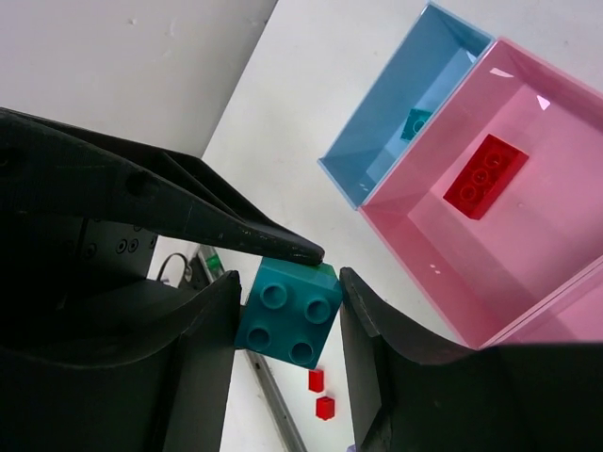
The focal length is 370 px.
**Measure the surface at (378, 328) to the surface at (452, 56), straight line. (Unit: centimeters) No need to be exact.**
35 cm.

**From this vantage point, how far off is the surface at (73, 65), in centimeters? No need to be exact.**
58 cm.

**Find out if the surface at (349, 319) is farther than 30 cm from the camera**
Nope.

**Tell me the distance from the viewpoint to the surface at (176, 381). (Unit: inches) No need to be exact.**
3 in.

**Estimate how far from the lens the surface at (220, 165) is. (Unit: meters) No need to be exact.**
0.66 m.

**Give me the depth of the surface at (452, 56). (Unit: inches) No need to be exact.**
14 in.

